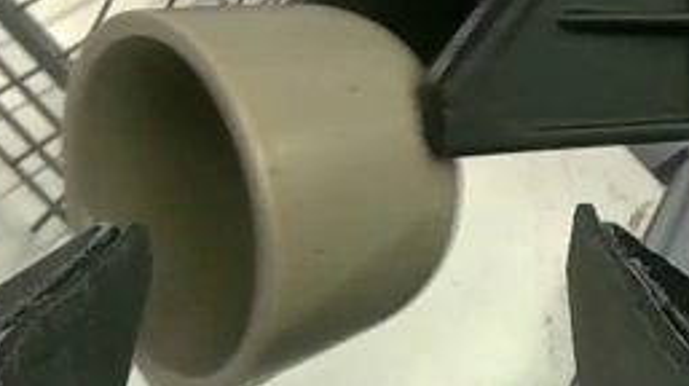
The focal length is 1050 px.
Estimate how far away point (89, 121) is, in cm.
18.6
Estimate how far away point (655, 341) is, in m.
0.11
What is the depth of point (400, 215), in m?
0.17
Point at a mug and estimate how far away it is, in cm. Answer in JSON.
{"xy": [258, 183], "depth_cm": 15.1}
